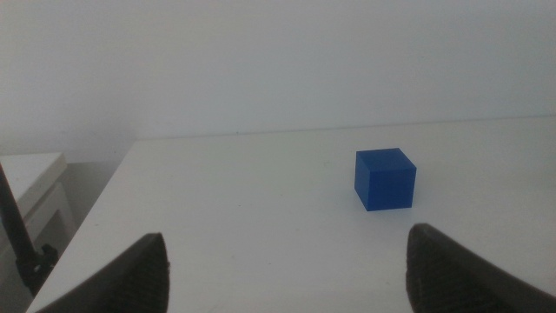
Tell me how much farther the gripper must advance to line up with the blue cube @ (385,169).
29.0 centimetres
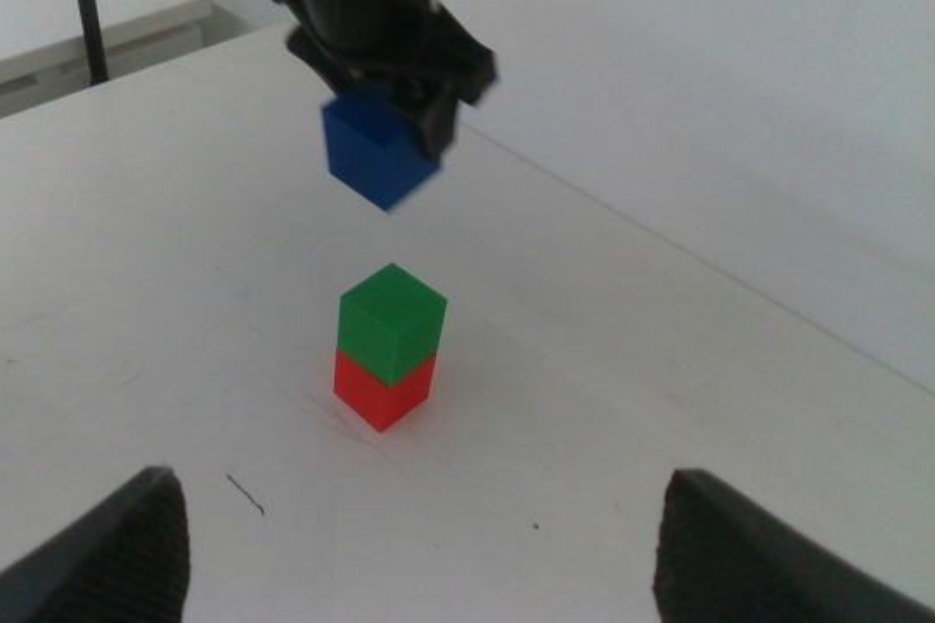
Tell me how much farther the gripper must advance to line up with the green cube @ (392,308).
36.7 centimetres
